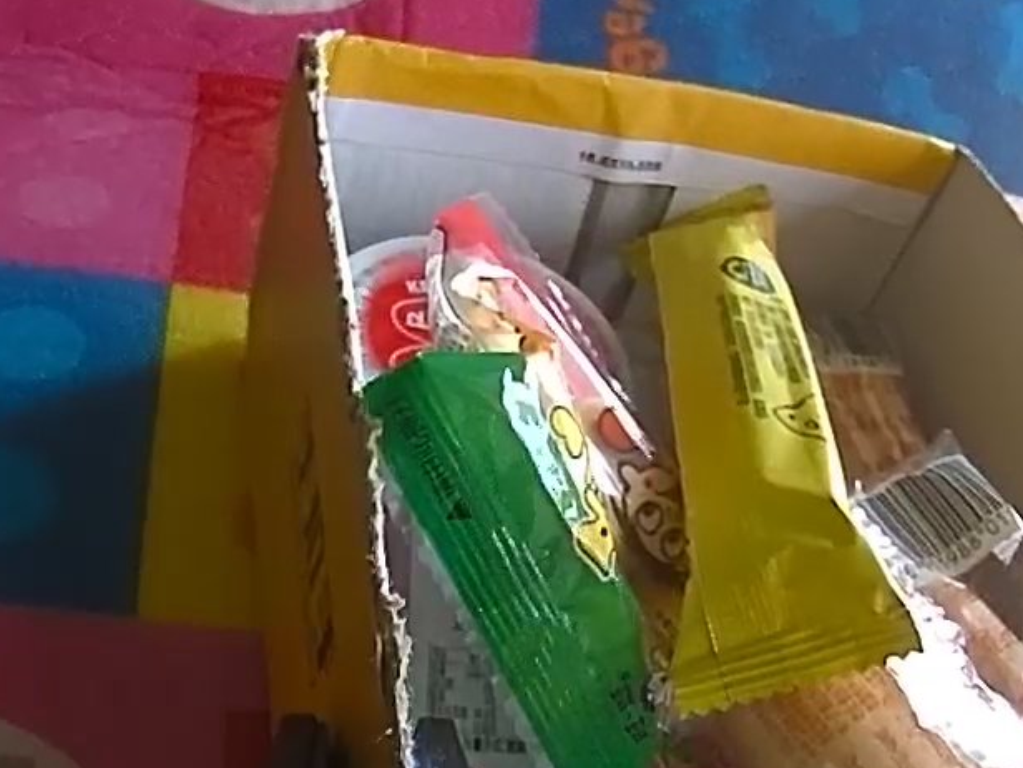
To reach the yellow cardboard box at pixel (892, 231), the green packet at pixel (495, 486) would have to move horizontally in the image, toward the right.
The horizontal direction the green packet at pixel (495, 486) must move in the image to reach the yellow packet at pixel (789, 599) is right.
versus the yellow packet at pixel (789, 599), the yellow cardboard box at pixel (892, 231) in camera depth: farther
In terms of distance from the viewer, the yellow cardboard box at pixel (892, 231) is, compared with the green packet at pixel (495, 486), farther.
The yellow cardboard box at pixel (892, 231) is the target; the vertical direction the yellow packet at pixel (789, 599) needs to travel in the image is up.
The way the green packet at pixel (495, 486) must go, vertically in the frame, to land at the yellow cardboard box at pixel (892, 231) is up.
